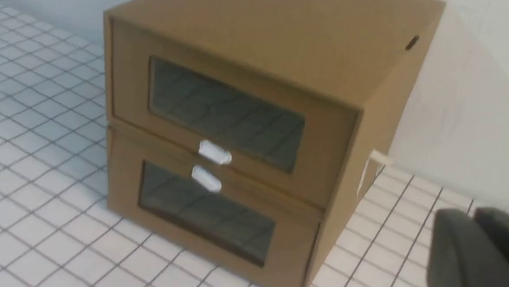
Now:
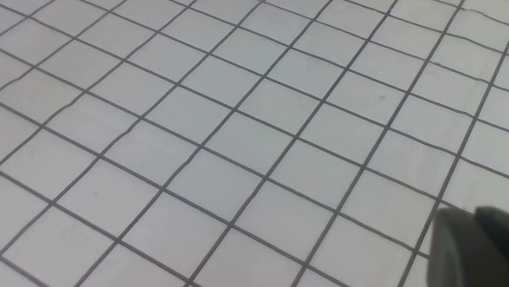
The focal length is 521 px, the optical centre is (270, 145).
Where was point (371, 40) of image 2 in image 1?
out of view
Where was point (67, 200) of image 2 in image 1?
out of view
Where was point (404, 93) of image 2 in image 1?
out of view
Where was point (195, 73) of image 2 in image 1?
out of view
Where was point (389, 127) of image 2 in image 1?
out of view
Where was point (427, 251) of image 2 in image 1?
out of view
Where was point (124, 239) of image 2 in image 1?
out of view
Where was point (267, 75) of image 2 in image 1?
out of view
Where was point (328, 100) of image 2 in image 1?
out of view
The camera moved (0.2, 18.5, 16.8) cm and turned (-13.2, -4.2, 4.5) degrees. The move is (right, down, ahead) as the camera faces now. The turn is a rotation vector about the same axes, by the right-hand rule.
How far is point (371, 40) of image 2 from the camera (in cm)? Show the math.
Same point in image 1: out of view, so can't triangulate
Depth by eye ≈ 40.6 cm
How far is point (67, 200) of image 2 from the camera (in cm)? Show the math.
Same point in image 1: out of view, so can't triangulate
Depth by eye ≈ 30.6 cm
